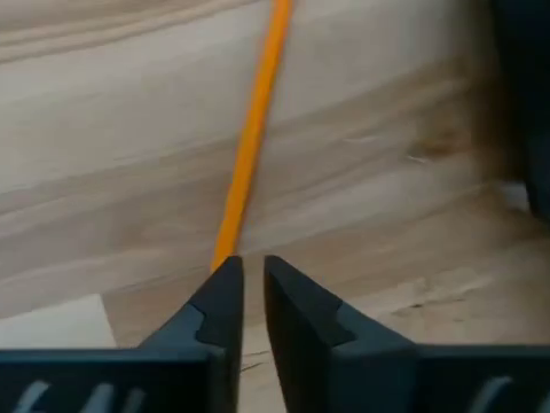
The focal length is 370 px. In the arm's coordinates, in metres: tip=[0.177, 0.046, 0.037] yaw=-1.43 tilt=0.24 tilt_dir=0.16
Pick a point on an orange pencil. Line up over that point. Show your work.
Orange pencil: pixel (248, 149)
Spot straight below the gripper: (245, 233)
Offset right in the image ≈ 0.000 m
Offset up in the image ≈ 0.036 m
Image right, in the arm's axes = (cos(yaw), sin(yaw)) = (cos(-1.43), sin(-1.43)) = (0.140, -0.990)
Image up, in the arm's axes = (-sin(yaw), cos(yaw)) = (0.990, 0.140)
Move = offset right · image right + offset up · image up = 0.000 · (0.140, -0.990) + 0.036 · (0.990, 0.140) = (0.036, 0.005) m
Target = tip + move = (0.177, 0.046) + (0.036, 0.005) = (0.213, 0.051) m
Distance to move = √(0.036² + 0.005²) = 0.036 m
Lined up before the move (within 0.02 m)? 0.036 ≥ 0.02, so no
